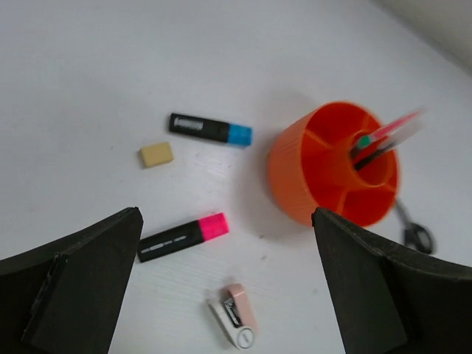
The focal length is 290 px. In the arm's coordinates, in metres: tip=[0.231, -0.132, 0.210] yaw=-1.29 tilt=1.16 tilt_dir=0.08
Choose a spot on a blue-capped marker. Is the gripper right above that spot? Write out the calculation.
Blue-capped marker: pixel (203, 128)
Where the gripper would land: (162, 231)
Offset right in the picture ≈ 0.042 m
Offset up in the picture ≈ 0.122 m
Picture right, in the arm's axes = (cos(yaw), sin(yaw)) = (cos(-1.29), sin(-1.29)) = (0.277, -0.961)
Picture up, in the arm's axes = (-sin(yaw), cos(yaw)) = (0.961, 0.277)
Move = offset right · picture right + offset up · picture up = 0.042 · (0.277, -0.961) + 0.122 · (0.961, 0.277) = (0.129, -0.007) m
New position = tip + move = (0.231, -0.132) + (0.129, -0.007) = (0.360, -0.139) m
Distance to move = √(0.129² + (-0.007)²) = 0.129 m
Lined up (within 0.02 m)? 0.129 ≥ 0.02, so no
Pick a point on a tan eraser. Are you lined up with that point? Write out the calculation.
Tan eraser: pixel (158, 154)
Where the gripper would land: (162, 231)
Offset right in the picture ≈ -0.010 m
Offset up in the picture ≈ 0.085 m
Picture right, in the arm's axes = (cos(yaw), sin(yaw)) = (cos(-1.29), sin(-1.29)) = (0.277, -0.961)
Picture up, in the arm's axes = (-sin(yaw), cos(yaw)) = (0.961, 0.277)
Move = offset right · picture right + offset up · picture up = -0.010 · (0.277, -0.961) + 0.085 · (0.961, 0.277) = (0.079, 0.033) m
New position = tip + move = (0.231, -0.132) + (0.079, 0.033) = (0.310, -0.099) m
Distance to move = √(0.079² + 0.033²) = 0.086 m
Lined up (within 0.02 m)? 0.086 ≥ 0.02, so no
